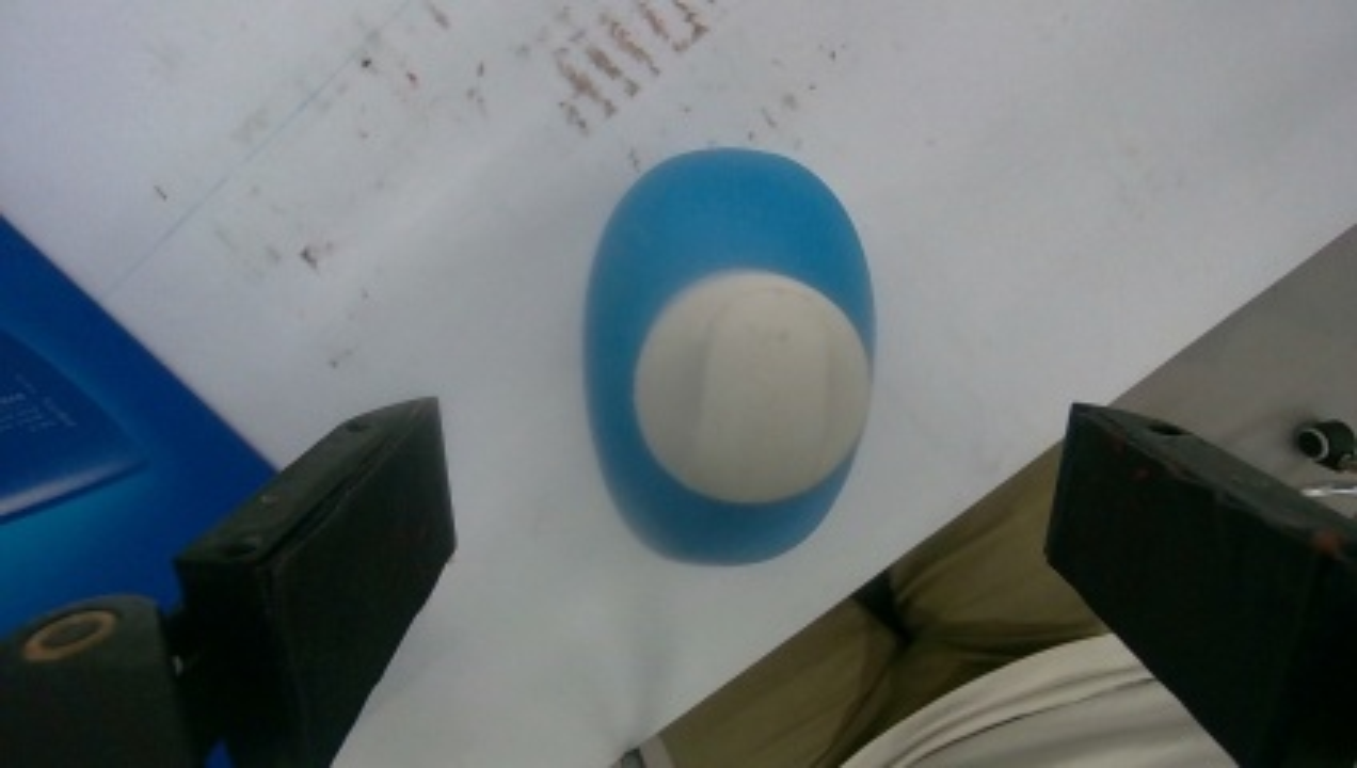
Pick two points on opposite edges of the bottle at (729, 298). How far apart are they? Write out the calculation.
Physical span ~ 7.3 cm
Opposite edges: (729, 152), (729, 561)
Span in pixels = 561 - 152 = 409 px
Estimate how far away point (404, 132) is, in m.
0.27
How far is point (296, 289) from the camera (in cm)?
27.9
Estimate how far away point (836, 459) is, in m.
0.10
